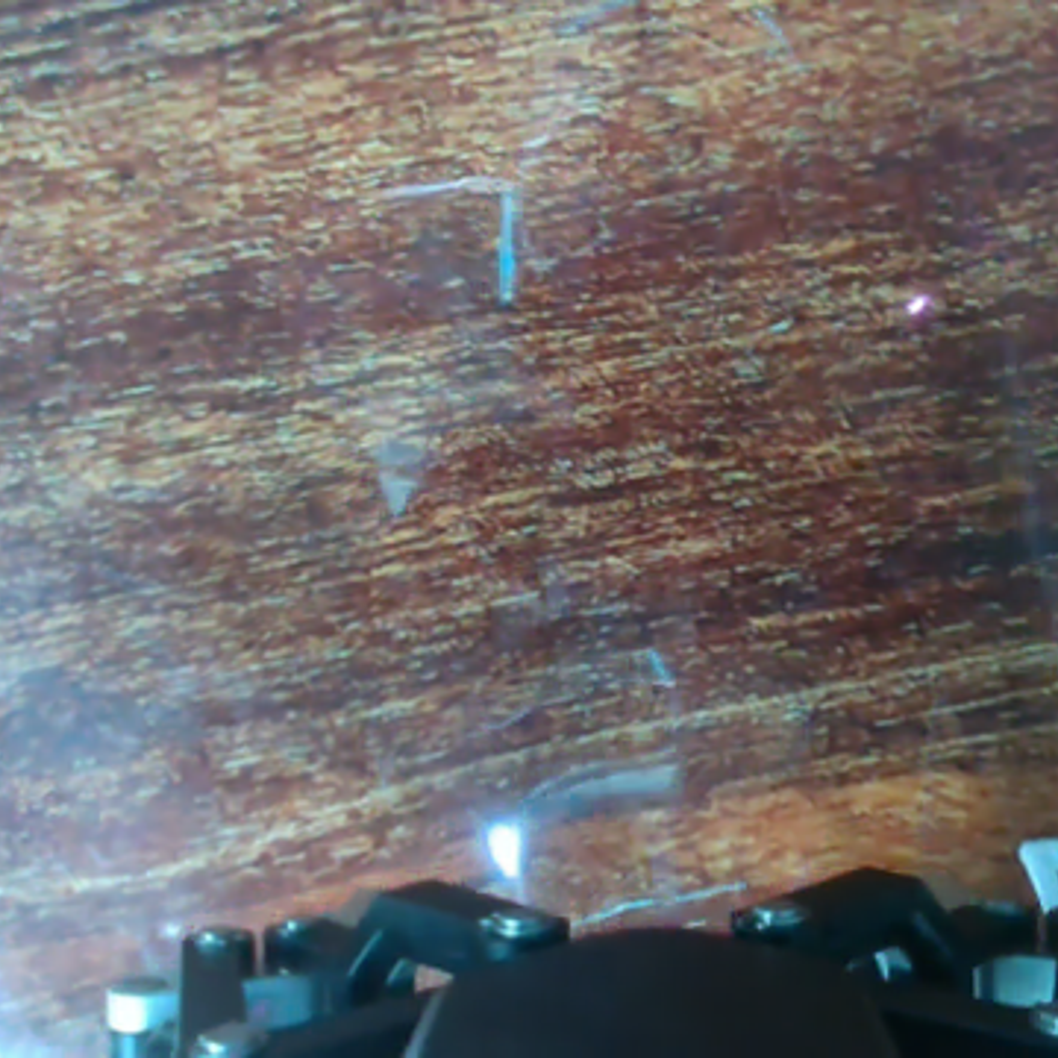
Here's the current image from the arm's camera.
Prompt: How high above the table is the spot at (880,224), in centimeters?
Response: around 0.0 centimeters

